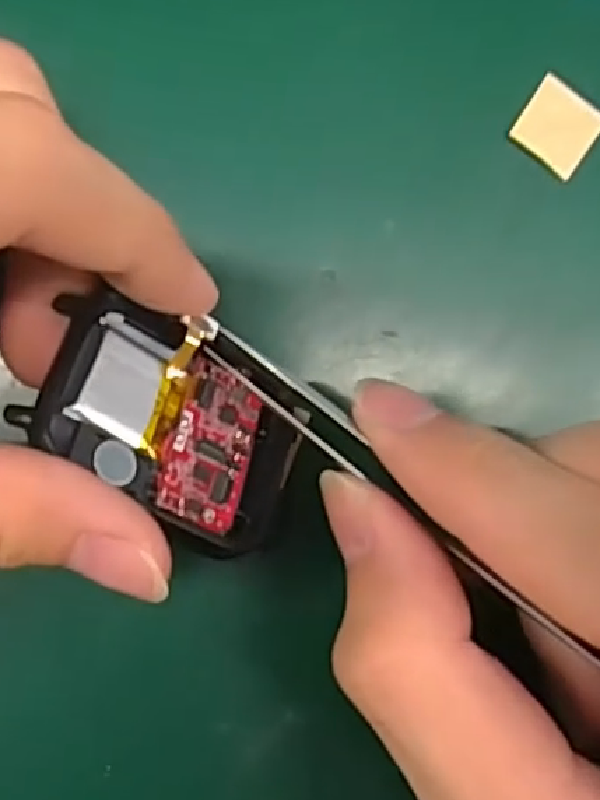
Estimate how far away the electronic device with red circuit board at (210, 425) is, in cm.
13.8
